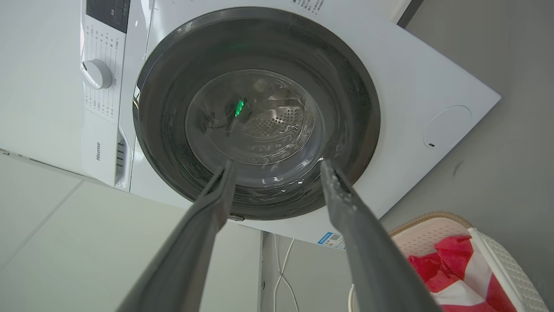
How far back from the lens is point 223,280? Answer in a sentence.

Seen from the camera, point 223,280 lies at a depth of 121.1 cm.

Tell me the distance from the viewpoint to point 345,279. Answer in a sentence.

From the lens, point 345,279 is about 75.4 cm away.

What's the difference between how far point 92,216 is and how far point 382,165 is from the camera? Answer in a sentence.

Subtracting the depth of point 382,165 from that of point 92,216 gives 60.5 cm.

